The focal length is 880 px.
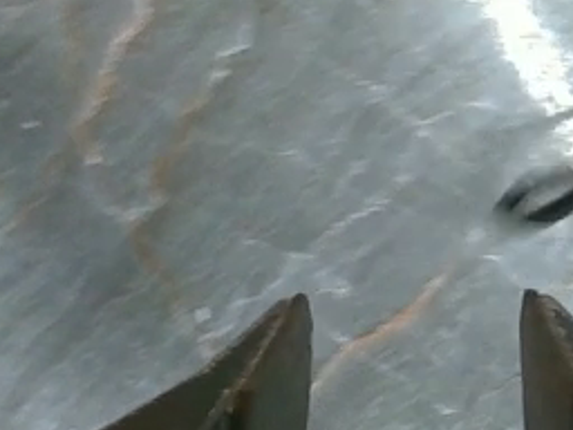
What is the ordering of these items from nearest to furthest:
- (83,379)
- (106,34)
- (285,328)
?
(285,328) < (106,34) < (83,379)

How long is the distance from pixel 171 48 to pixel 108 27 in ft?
0.04

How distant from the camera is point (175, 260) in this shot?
21.3cm

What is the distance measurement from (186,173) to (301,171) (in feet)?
0.09

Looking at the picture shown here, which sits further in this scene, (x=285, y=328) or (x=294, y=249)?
(x=294, y=249)

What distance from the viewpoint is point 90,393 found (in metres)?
0.22

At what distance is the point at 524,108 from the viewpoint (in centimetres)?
21.4

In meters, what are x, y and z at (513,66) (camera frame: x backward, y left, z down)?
(-0.210, -0.056, -0.037)

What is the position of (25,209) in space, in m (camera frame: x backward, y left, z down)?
(-0.206, 0.057, -0.001)

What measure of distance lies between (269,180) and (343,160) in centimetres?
1.8

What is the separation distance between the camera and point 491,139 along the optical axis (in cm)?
21.5

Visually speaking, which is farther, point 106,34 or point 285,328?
point 106,34

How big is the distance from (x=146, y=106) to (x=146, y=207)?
0.076ft

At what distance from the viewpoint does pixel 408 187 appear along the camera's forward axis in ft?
0.71

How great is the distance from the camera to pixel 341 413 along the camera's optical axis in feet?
0.76

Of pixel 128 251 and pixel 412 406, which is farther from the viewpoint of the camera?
pixel 412 406

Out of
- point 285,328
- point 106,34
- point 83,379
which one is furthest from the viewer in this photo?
point 83,379

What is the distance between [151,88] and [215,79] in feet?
0.05

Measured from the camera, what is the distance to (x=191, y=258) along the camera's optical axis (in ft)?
0.70

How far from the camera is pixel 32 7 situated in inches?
7.63

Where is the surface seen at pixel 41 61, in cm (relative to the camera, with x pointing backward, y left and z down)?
(-19.7, 5.2, -3.3)

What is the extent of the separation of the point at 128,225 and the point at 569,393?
131 millimetres

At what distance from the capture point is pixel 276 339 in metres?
0.12
